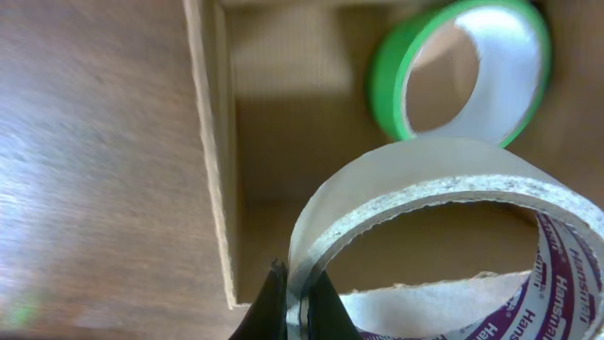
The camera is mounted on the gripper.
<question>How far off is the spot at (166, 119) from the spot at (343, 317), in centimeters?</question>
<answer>Straight line: 17.9 centimeters.</answer>
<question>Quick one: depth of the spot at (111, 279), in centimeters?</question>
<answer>Somewhere near 24.1 centimeters.</answer>
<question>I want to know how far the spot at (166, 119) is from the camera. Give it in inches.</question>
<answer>Depth: 7.9 inches.</answer>
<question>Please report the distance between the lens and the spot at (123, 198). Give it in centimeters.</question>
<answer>The camera is 21.7 centimeters from the spot at (123, 198).</answer>
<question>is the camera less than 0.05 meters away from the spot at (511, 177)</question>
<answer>No</answer>
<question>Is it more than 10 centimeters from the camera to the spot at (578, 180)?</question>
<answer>Yes</answer>
